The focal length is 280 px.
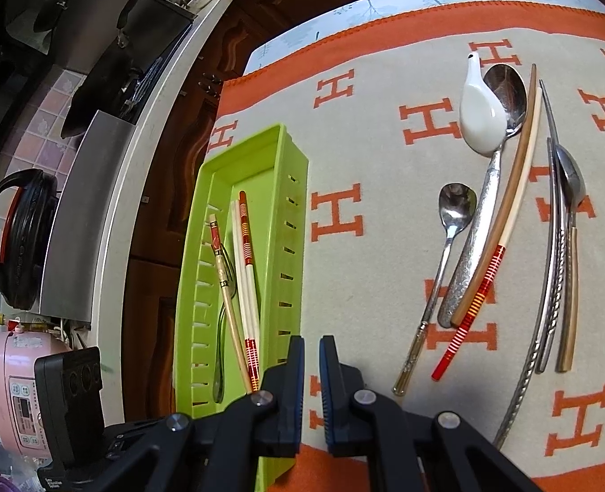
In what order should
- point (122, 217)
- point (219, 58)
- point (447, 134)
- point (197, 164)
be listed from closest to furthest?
1. point (447, 134)
2. point (122, 217)
3. point (197, 164)
4. point (219, 58)

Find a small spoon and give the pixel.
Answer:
(457, 206)

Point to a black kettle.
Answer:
(14, 241)

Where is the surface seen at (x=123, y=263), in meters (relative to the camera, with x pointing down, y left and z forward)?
(0.018, 0.252, 0.326)

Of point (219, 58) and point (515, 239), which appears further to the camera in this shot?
point (219, 58)

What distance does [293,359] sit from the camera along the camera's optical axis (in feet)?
0.326

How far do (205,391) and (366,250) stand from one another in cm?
20.6

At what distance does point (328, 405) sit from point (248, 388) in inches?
6.08

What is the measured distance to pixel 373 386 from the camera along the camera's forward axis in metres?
0.161

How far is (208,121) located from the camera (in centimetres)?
50.9

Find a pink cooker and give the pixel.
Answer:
(19,389)

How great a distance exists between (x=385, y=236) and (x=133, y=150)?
0.391 meters

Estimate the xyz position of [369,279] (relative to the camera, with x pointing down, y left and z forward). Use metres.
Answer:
(0.023, -0.047, 0.186)

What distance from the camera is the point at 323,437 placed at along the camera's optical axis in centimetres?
16.8

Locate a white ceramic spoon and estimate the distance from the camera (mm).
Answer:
(482, 116), 145 mm

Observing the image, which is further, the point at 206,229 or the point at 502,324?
the point at 206,229

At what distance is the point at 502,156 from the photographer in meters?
0.147

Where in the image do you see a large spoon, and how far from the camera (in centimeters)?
(475, 250), 14.6 centimeters

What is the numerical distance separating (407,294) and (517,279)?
2.91 inches

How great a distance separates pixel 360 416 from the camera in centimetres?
6.9

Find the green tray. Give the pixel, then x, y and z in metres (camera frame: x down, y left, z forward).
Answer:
(296, 250), at (0.004, 0.005, 0.216)

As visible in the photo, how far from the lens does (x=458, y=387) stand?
12.9cm

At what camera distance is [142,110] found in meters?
0.429
